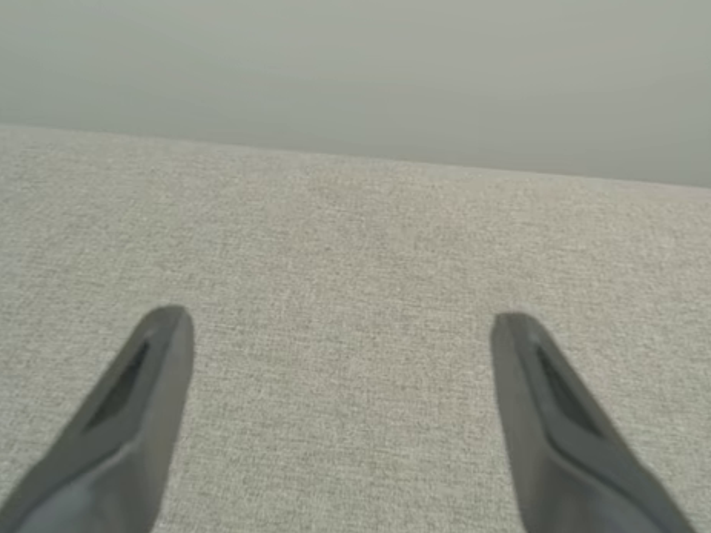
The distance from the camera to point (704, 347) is 33.1 cm.
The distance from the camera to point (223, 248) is 36.1 cm.
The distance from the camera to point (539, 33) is 58.8 cm.
